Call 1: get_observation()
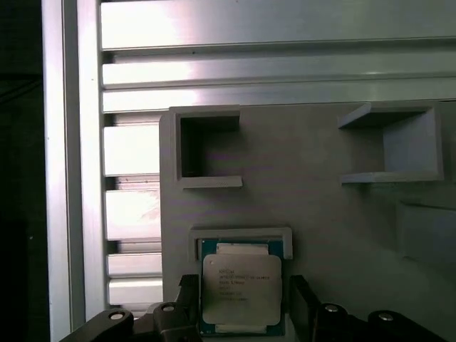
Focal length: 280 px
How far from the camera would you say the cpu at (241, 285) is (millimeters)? 152 mm
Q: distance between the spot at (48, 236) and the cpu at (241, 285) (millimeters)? 124 mm
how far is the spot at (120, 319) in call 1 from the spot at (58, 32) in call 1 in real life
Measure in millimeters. 175 mm
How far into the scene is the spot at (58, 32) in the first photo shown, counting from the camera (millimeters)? 178 mm
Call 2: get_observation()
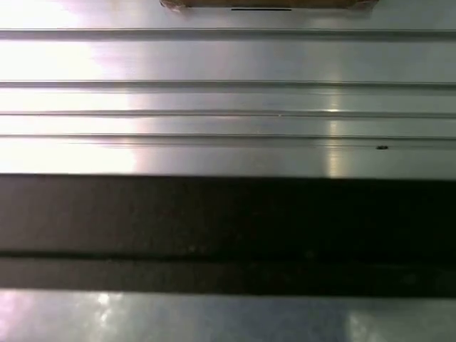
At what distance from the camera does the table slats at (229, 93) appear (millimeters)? 208 mm
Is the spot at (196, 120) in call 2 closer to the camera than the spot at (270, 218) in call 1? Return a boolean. false
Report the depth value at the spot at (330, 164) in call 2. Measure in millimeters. 209 mm
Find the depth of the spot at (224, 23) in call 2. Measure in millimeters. 208 mm
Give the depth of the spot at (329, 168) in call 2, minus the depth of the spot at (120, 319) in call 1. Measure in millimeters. 108 mm
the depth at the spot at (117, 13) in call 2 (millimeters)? 210 mm
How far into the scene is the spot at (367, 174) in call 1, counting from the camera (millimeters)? 138 mm
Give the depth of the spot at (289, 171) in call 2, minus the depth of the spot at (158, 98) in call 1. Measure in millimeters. 32 mm
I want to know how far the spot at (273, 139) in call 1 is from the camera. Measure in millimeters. 171 mm
